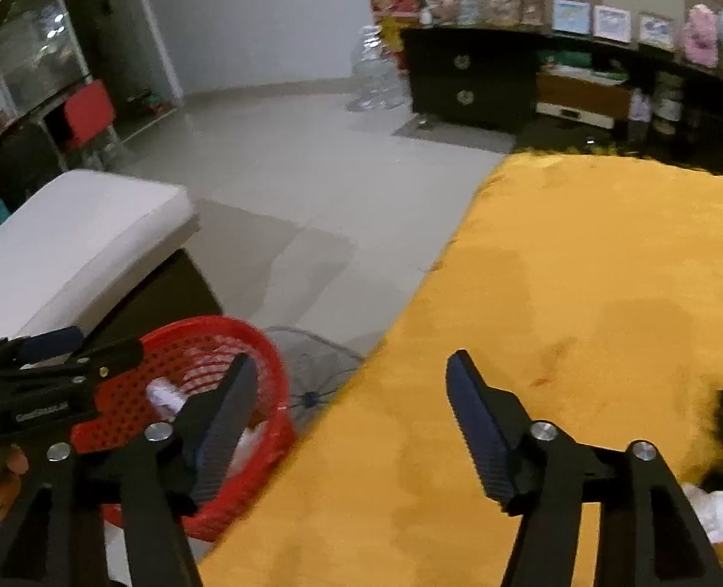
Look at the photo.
Estimate the camera's range to point [558, 8]. I need it in inches.

31.9

Do you think point [536, 100] or point [207, 373] is closer to the camera?

point [207, 373]

Please tell me the depth of point [348, 456] as seen from the camera. I need it in inches.

8.7

From this vantage point, how far off is point [653, 361] in inches?

8.3

How far does point [118, 165] lie from the point of view of this shot in inches?

84.6

Please report the distance between the lens and point [258, 34]. I need it in inches.

79.0

